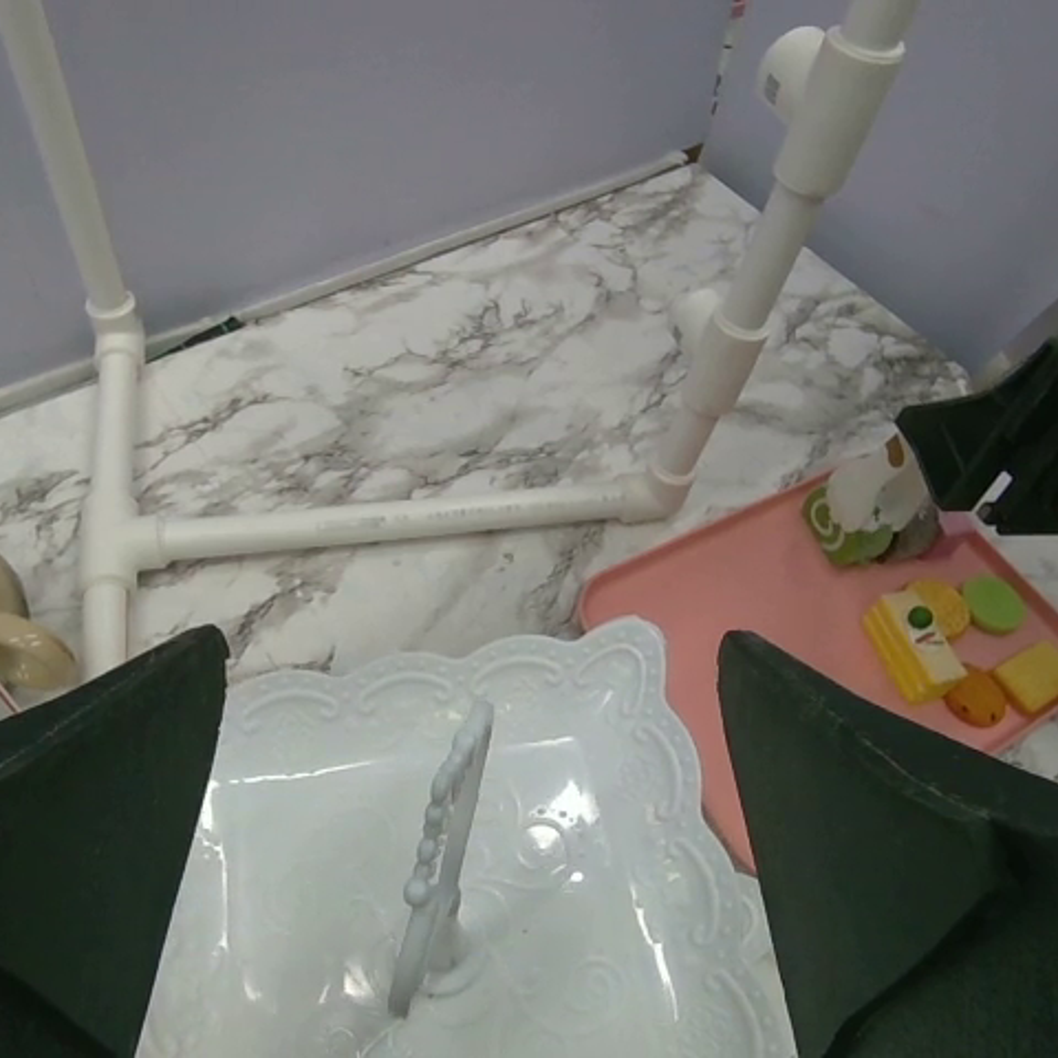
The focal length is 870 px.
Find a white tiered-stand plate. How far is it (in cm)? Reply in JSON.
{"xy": [613, 924], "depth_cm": 21.2}
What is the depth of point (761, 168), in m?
0.881
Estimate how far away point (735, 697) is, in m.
0.139
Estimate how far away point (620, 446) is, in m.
0.653
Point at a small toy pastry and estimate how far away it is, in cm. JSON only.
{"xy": [1039, 677], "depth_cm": 56.2}
